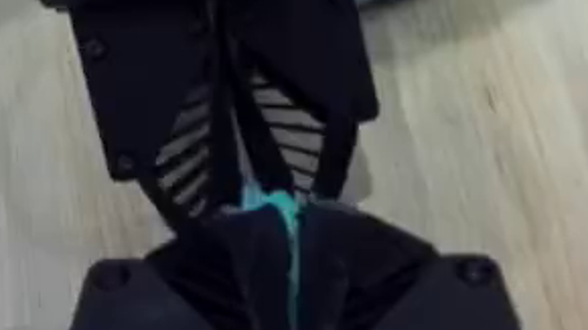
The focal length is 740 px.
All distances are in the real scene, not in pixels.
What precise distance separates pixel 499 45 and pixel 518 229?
87 mm

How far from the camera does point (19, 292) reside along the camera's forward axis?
312 millimetres

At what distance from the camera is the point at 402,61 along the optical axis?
34.3 cm

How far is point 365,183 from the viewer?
327 mm

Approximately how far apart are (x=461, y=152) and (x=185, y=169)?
0.147 m

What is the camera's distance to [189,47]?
0.219m

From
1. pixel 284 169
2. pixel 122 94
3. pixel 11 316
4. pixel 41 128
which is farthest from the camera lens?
pixel 41 128

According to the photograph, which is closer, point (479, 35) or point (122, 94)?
point (122, 94)

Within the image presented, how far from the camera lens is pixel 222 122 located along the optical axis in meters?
0.229

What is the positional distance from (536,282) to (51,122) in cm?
22.3

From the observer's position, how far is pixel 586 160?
0.332 meters

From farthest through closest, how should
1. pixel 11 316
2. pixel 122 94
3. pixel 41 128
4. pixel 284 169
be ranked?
pixel 41 128 → pixel 11 316 → pixel 284 169 → pixel 122 94

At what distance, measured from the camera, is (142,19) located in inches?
8.52

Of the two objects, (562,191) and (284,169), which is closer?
(284,169)

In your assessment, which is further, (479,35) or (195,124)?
(479,35)

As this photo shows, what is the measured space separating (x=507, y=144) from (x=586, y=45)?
0.208 feet

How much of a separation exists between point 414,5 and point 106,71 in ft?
0.597

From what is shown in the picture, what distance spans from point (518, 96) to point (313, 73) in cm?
14.7

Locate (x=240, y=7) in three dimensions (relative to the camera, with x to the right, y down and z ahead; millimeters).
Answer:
(-16, -48, 224)

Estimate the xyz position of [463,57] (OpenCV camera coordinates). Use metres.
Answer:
(0.078, -0.050, 0.344)

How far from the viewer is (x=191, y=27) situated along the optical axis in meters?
0.219

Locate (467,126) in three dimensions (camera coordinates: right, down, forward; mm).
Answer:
(78, -17, 335)

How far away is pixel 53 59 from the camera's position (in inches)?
13.38
